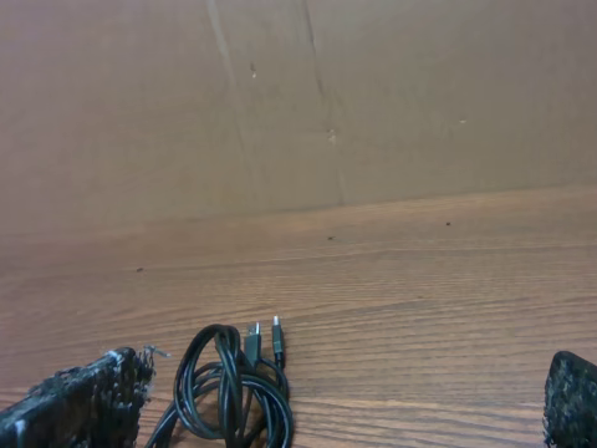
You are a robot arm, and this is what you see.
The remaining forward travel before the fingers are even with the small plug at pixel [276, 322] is 0.241m.
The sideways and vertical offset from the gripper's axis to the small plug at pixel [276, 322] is 0.075m to the left and 0.178m down.
